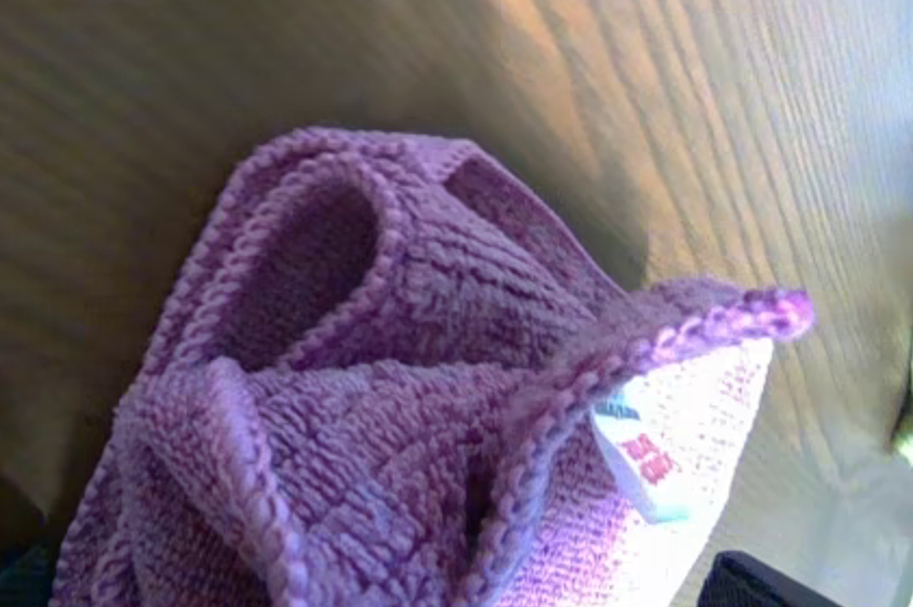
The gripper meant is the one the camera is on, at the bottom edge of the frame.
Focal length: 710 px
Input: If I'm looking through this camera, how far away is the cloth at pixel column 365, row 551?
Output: about 6.8 cm
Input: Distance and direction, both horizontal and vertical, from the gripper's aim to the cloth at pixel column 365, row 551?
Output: right by 0.1 cm and up by 2.3 cm
